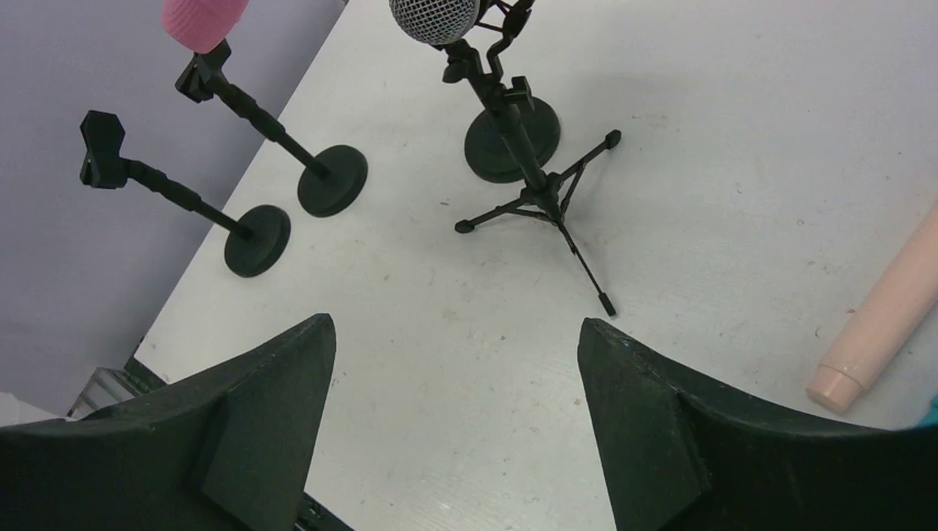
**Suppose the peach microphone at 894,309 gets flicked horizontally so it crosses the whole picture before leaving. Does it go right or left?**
Left

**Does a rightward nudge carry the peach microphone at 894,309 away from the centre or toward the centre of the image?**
Away from the centre

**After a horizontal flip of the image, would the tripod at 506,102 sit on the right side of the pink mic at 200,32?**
No

